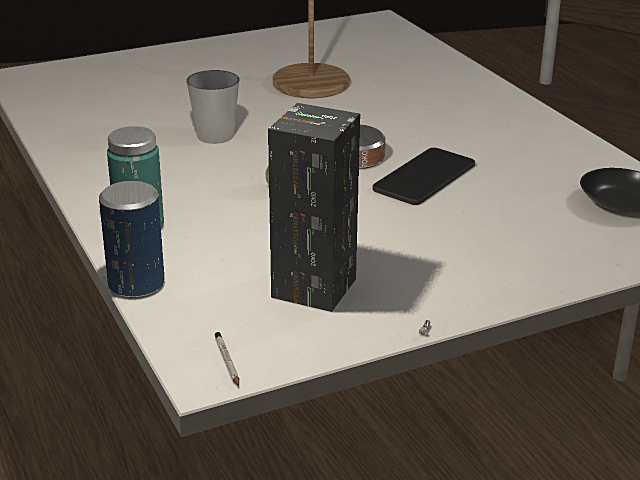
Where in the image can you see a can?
(132, 238)

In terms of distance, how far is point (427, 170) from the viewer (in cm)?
154.8

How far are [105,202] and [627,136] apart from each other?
142.6 cm

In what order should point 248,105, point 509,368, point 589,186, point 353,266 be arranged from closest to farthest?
point 353,266 → point 589,186 → point 248,105 → point 509,368

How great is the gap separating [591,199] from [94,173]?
0.682 meters

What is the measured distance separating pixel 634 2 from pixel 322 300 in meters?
1.449

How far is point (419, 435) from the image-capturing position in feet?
7.205

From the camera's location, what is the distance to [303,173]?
1180mm

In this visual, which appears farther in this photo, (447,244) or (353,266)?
(447,244)

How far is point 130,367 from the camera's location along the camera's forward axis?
238.4 cm

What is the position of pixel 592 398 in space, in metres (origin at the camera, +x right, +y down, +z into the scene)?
(0.566, 0.329, 2.301)

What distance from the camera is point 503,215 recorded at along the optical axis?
4.768ft

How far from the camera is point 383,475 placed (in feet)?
6.874

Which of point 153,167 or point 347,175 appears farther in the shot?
point 153,167

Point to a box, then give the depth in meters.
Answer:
(313, 204), 1.194 meters

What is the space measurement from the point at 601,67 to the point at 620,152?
7.962 feet

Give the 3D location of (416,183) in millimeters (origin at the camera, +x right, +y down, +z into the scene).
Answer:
(132, -77, 1513)

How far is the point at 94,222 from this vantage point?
1.430m

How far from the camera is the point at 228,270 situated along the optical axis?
1330mm
